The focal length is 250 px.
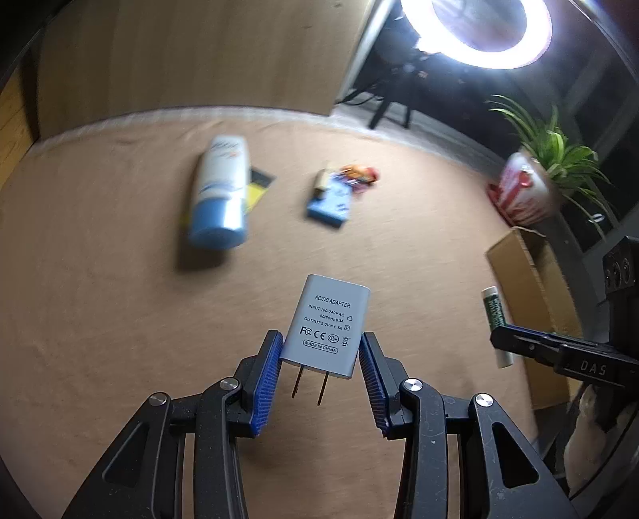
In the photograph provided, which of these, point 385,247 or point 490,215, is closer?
point 385,247

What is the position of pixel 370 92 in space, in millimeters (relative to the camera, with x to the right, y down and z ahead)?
(117, -423, 461)

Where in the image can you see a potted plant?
[527,192]

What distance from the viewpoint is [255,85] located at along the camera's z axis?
28.5cm

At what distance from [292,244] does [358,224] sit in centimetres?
7.7

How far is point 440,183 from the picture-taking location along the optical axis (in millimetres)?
365

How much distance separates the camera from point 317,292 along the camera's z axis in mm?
122

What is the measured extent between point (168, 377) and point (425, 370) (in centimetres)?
19.4

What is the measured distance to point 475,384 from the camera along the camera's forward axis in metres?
0.190

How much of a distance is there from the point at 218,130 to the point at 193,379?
281 mm

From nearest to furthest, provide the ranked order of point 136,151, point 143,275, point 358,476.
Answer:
point 358,476 < point 143,275 < point 136,151

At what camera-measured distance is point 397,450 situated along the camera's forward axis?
142 millimetres

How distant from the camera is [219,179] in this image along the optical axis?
0.573ft

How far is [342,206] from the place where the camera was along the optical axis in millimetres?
236

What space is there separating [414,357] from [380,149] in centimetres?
31.4

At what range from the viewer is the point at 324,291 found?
12.2cm

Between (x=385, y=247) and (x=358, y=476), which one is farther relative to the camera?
(x=385, y=247)

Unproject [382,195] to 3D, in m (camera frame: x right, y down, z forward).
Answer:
(0.075, -0.092, 0.281)
